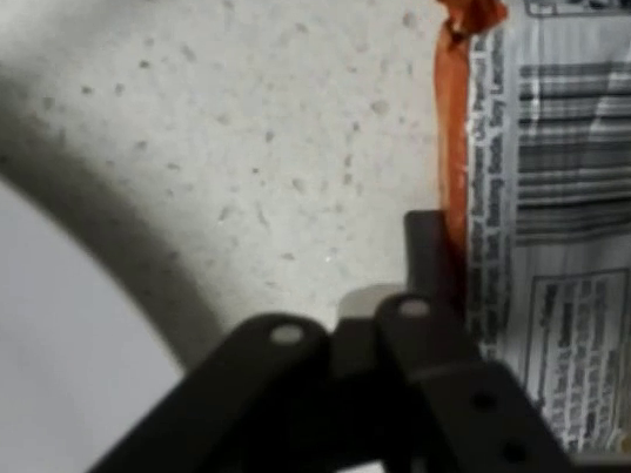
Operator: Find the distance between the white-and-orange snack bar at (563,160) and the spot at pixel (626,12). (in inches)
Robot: 1.0 inches
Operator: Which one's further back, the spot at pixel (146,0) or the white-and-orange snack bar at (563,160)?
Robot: the spot at pixel (146,0)
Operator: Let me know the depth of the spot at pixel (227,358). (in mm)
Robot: 117 millimeters
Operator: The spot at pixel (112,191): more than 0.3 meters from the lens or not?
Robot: no
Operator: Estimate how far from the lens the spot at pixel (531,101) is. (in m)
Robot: 0.137 meters
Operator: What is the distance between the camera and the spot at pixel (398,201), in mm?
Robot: 187 millimeters
